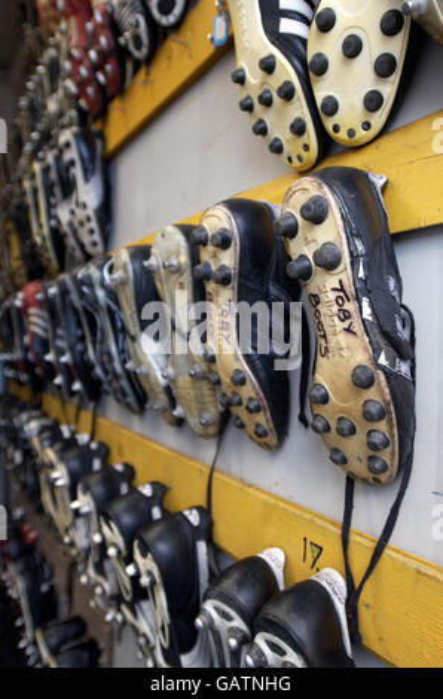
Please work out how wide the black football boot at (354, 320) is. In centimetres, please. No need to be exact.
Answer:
roughly 8 centimetres
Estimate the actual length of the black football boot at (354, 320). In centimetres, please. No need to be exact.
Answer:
roughly 28 centimetres
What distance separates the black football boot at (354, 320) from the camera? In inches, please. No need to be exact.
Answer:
roughly 20 inches
